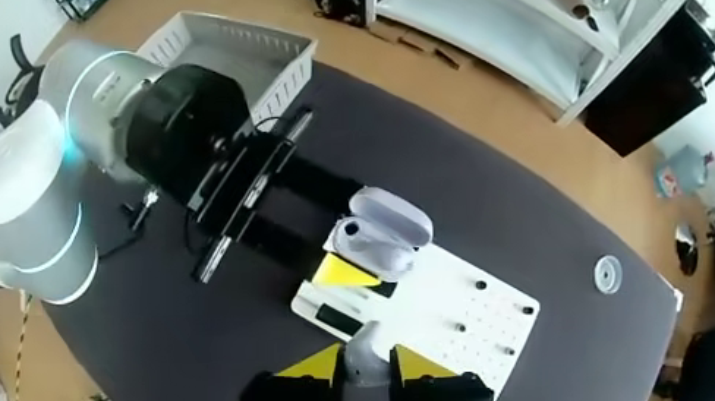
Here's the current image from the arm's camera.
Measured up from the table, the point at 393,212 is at 0.22 m.
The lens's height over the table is 0.38 m.
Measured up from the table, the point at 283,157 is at 0.21 m.
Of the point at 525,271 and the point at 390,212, the point at 525,271 is lower.
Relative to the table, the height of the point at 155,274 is 0.00 m.
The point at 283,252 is 0.21 m above the table.
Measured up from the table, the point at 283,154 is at 0.21 m.
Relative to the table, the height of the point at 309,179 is 0.21 m.
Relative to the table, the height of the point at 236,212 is 0.22 m.
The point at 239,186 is 0.22 m above the table.
